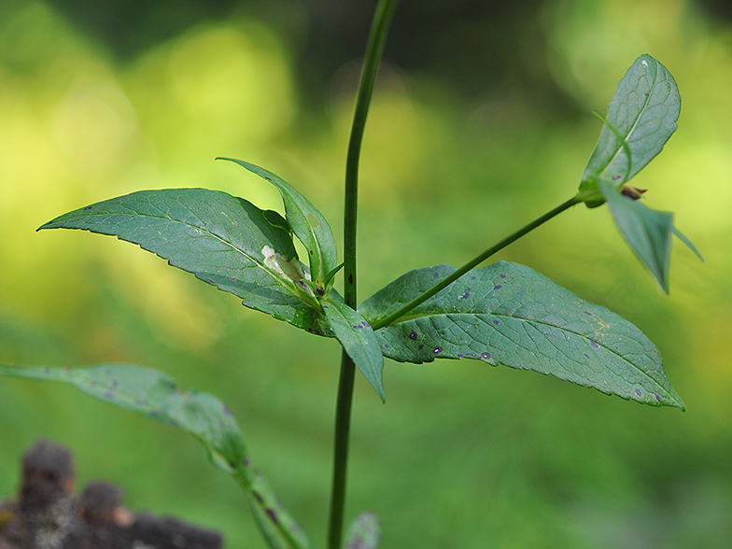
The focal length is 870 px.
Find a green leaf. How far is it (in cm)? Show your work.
Position in the image: (521, 331)
Opposite edges: (373, 295), (661, 365)
Size in the image = sqrt((661 - 373)^2 + (365 - 295)^2) = 296 px
Physical size: about 6.9 cm
Depth = focal length * physical size / size in the image = 870 * 6.9 / 296 = 20.3 cm
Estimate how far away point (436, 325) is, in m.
0.207
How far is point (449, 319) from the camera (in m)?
0.207
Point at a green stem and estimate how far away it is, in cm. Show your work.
Position in the image: (473, 264)
Opposite edges: (373, 328), (578, 195)
Size in the image = sqrt((578 - 373)^2 + (328 - 195)^2) = 244 px
Physical size: about 5.3 cm
Depth = focal length * physical size / size in the image = 870 * 5.3 / 244 = 18.9 cm
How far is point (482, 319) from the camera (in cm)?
20.5
